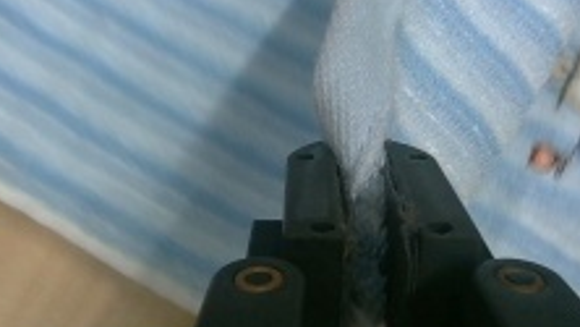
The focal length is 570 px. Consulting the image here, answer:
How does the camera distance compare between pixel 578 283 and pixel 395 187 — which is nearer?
pixel 395 187

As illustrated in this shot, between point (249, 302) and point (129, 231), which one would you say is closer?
point (249, 302)

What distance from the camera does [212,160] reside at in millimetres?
194

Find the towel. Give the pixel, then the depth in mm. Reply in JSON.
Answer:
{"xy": [181, 30], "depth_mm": 208}

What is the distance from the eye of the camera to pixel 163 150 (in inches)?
7.67

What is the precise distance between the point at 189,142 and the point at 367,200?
10.8 centimetres

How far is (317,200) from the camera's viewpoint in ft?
0.294

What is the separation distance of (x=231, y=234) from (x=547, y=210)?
10.7 cm

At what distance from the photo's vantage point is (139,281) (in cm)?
18.3

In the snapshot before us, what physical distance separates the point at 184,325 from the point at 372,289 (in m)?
0.102

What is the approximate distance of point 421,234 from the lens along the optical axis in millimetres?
79

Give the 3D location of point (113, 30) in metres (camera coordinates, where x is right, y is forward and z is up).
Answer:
(-0.064, 0.207, 0.048)

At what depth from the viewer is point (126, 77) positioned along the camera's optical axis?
0.202 m

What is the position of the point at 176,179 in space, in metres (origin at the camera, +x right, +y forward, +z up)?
(-0.038, 0.192, -0.005)

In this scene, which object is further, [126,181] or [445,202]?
[126,181]

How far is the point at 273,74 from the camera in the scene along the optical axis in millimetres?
203

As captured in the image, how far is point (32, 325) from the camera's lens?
0.180 metres

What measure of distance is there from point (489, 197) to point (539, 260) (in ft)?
0.085
